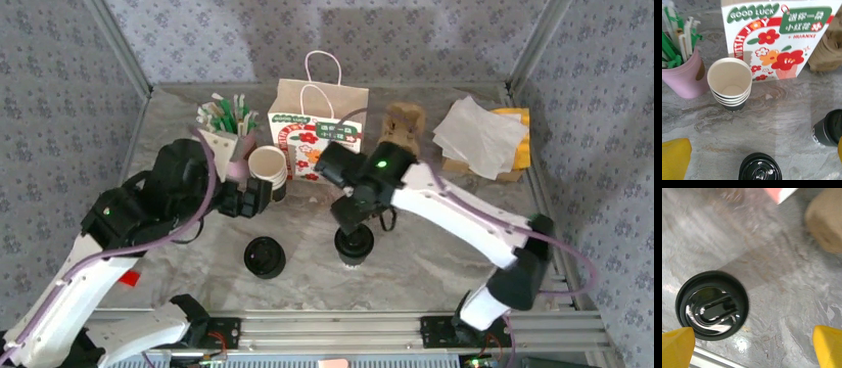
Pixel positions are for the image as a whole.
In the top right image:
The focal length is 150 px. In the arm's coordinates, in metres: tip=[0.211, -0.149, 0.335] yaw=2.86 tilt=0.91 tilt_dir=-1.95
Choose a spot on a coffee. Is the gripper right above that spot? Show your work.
Coffee: at (838, 128)
Spot straight below the gripper: (749, 157)
Error right in the picture ≈ 0.185 m
Error up in the picture ≈ 0.057 m
Picture right, in the arm's axes = (cos(yaw), sin(yaw)) = (cos(2.86), sin(2.86)) = (-0.961, 0.278)
Picture up, in the arm's axes = (-sin(yaw), cos(yaw)) = (-0.278, -0.961)
Move = error right × picture right + error up × picture up = 0.185 × (-0.961, 0.278) + 0.057 × (-0.278, -0.961) = (-0.194, -0.003) m
New position = tip + move = (0.211, -0.149) + (-0.194, -0.003) = (0.017, -0.152) m
Length of the move = √((-0.194)² + (-0.003)²) = 0.194 m
Lined up (within 0.02 m)? 0.194 ≥ 0.02, so no
